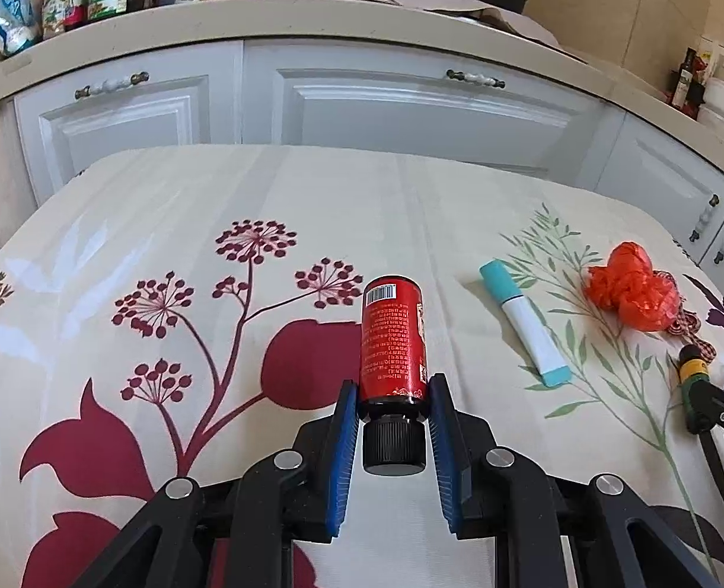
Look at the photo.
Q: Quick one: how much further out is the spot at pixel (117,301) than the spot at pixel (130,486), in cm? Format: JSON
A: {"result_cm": 7.2}
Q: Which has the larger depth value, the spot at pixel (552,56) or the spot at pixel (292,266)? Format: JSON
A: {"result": "spot at pixel (552,56)"}
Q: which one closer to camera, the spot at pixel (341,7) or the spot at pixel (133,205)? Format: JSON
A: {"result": "spot at pixel (133,205)"}
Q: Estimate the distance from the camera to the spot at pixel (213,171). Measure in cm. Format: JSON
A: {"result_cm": 31.9}
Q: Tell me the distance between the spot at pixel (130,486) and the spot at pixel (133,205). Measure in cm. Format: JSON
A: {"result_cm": 24.2}
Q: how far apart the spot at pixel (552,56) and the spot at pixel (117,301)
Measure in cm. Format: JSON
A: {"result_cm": 77.2}
